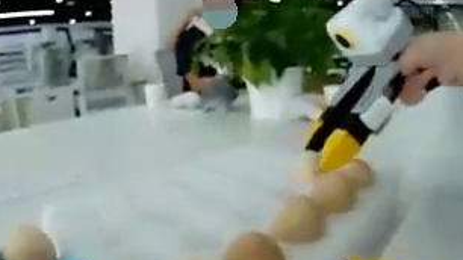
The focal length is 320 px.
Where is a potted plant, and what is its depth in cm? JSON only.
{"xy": [279, 46], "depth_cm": 67.1}
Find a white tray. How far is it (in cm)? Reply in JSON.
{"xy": [130, 227], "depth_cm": 24.9}
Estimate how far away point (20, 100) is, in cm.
249.4
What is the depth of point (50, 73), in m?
3.15
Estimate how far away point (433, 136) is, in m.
0.51
